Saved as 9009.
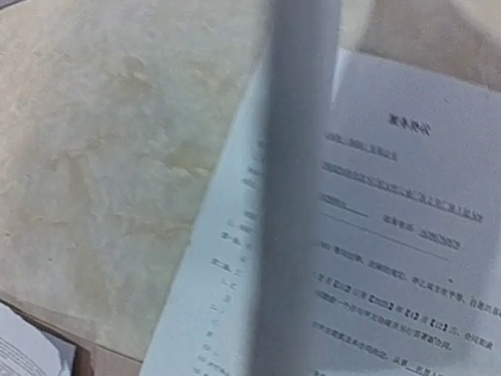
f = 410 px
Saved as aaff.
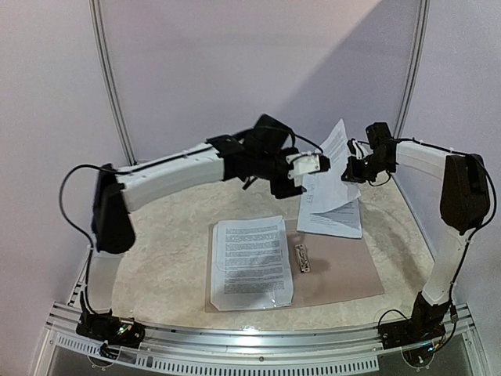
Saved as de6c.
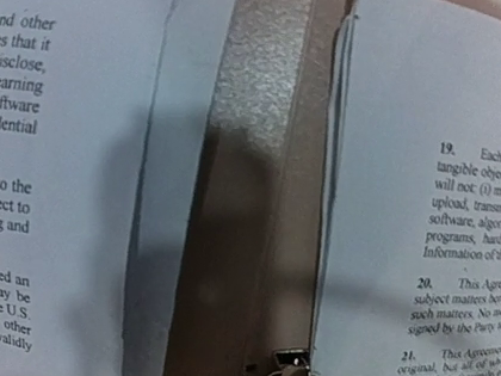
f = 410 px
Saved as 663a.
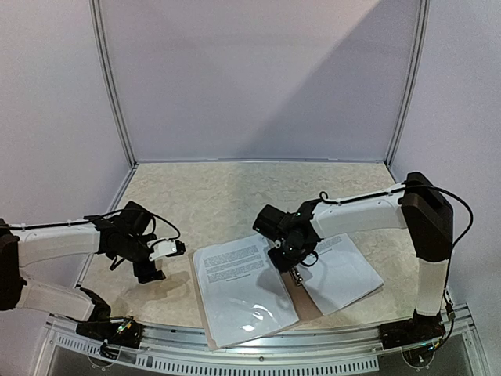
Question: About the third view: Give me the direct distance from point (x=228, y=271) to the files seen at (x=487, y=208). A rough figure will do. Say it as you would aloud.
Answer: seven centimetres

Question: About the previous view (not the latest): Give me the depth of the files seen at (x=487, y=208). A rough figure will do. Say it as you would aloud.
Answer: nine centimetres

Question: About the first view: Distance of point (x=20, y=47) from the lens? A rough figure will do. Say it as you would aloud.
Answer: forty-two centimetres

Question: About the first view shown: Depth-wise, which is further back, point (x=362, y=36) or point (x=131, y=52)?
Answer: point (x=131, y=52)

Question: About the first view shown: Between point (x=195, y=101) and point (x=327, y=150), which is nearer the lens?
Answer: point (x=327, y=150)

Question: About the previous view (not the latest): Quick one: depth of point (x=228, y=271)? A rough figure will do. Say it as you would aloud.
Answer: nine centimetres

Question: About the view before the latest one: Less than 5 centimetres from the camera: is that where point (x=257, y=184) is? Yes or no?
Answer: no

